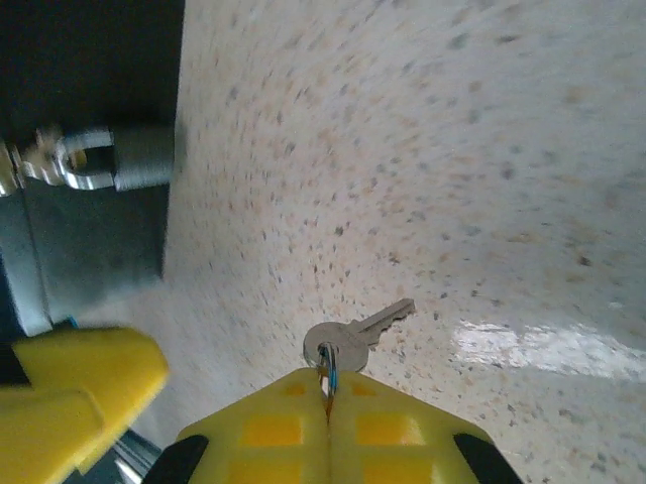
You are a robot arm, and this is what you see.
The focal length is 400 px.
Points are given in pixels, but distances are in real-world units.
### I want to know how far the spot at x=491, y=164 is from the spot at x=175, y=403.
34.1 cm

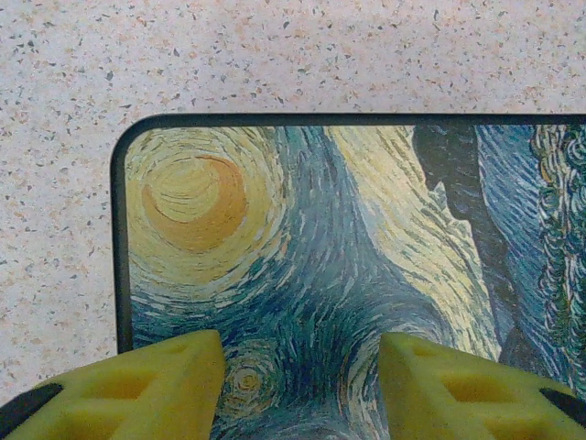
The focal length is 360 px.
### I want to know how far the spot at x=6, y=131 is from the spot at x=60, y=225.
4.9 cm

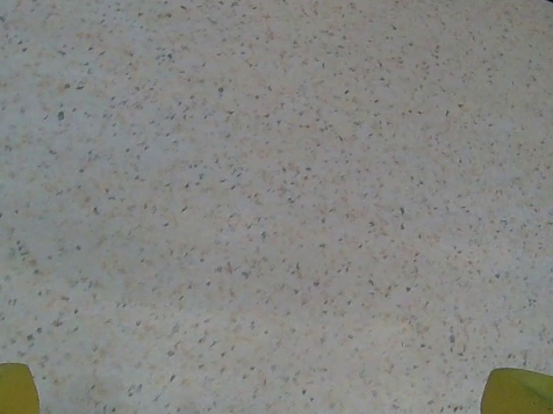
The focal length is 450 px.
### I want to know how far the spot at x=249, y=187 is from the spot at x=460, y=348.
15.8 cm

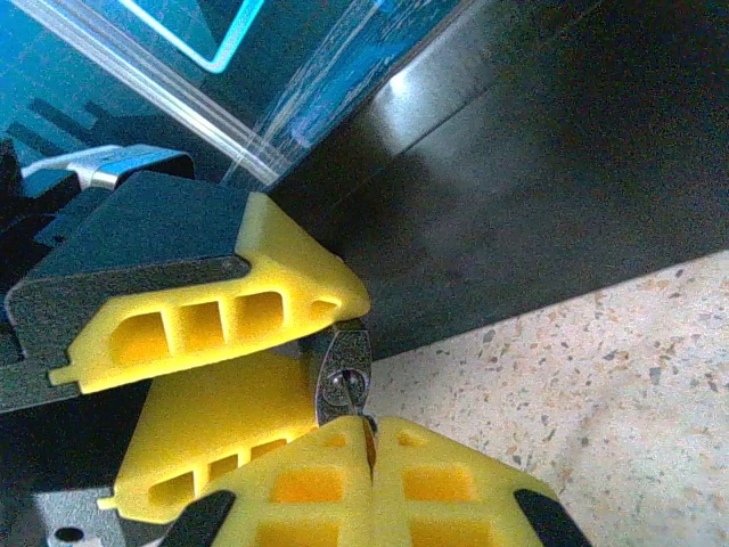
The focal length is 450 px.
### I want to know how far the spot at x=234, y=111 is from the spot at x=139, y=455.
65.8 cm

